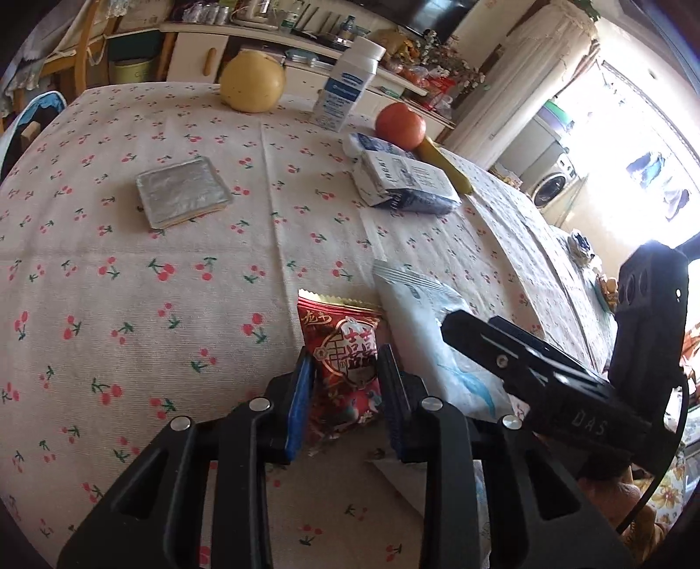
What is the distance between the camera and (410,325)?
157mm

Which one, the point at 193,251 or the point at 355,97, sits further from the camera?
the point at 355,97

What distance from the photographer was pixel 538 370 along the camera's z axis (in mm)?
81

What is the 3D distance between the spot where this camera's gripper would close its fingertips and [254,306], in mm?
58

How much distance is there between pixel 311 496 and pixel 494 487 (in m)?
0.09

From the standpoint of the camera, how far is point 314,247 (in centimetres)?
18.7

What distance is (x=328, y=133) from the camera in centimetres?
30.0

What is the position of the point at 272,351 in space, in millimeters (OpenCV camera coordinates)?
(-39, 35, 136)

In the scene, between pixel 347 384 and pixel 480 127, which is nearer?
pixel 347 384

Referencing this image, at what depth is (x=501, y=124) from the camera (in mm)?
1306

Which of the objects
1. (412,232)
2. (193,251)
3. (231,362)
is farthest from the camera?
(412,232)

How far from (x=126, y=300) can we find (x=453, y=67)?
1.97 meters

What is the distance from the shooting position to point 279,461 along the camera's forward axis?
0.208 ft

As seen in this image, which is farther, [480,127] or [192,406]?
[480,127]

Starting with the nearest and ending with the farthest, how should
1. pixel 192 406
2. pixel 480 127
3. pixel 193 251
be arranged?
pixel 192 406 → pixel 193 251 → pixel 480 127

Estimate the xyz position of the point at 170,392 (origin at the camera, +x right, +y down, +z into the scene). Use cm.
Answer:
(-8.3, 5.0, 10.0)

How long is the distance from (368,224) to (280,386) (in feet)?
0.56

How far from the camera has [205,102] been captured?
0.775 feet

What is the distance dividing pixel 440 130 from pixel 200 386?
1.88 meters

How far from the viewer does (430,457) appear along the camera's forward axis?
63mm

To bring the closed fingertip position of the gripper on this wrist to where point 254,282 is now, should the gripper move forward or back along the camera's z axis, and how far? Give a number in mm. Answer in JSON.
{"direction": "forward", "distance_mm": 22}

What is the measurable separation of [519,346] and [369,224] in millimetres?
166

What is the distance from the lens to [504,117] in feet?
4.11

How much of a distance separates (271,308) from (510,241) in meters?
0.41

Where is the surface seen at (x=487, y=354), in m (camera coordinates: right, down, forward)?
(0.061, 0.030, 0.102)

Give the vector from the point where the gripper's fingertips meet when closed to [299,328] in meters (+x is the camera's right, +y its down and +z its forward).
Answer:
(-0.026, -0.010, 0.019)

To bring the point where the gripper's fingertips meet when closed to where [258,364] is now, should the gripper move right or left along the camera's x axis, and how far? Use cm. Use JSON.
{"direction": "left", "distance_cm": 4.4}
